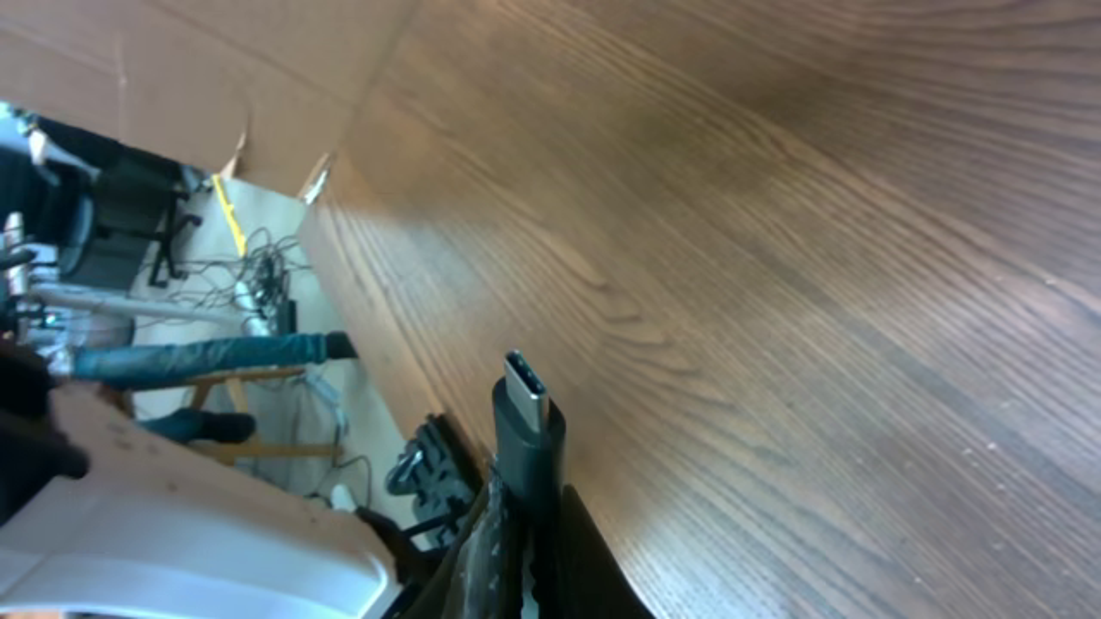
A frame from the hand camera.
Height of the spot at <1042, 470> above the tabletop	0.0 inches
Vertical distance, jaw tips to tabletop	11.4 inches
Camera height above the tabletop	14.5 inches
